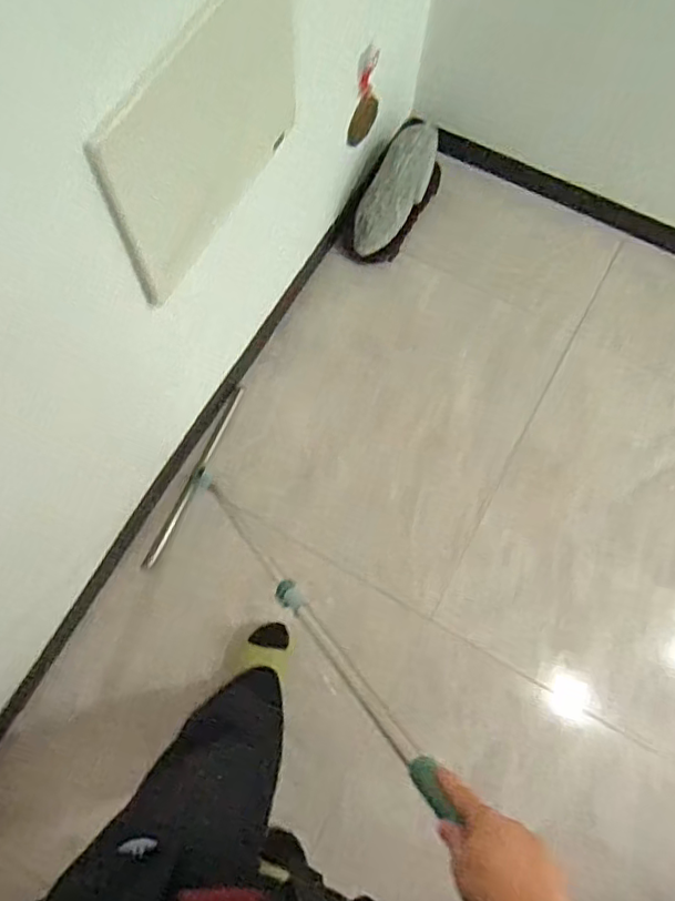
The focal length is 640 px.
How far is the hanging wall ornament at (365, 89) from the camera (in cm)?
138.3
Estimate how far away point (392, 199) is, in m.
1.53
